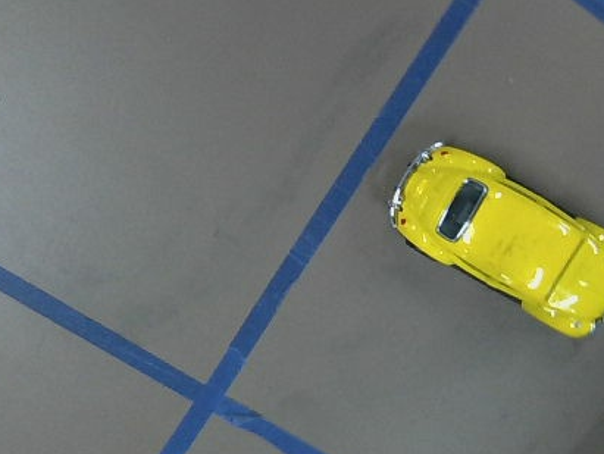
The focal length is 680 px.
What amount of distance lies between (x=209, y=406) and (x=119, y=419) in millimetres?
42

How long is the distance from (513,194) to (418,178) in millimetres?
40

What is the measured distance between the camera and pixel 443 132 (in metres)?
0.30

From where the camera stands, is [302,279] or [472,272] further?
[302,279]

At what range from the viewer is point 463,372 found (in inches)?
12.57

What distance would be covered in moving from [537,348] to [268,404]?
13.1 centimetres

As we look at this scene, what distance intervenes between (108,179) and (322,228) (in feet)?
0.32

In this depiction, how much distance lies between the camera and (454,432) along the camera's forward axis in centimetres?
32.3

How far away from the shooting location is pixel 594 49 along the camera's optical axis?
0.30 m

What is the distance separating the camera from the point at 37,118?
0.29 m

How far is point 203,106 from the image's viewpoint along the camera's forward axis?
29.6 centimetres

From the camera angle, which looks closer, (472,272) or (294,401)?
(472,272)

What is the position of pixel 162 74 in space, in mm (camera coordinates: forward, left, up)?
(294, 59, 65)

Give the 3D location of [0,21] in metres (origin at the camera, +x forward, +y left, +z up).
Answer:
(0.289, 0.125, 0.085)

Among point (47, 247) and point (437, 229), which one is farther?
point (47, 247)

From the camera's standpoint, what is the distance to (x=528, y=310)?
0.30 m

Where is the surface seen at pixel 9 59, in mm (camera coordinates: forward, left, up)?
(291, 123, 70)

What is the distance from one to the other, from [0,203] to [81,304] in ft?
0.18

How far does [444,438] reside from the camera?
0.32 meters

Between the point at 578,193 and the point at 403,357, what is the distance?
0.363 ft

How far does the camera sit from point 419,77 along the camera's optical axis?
0.976ft
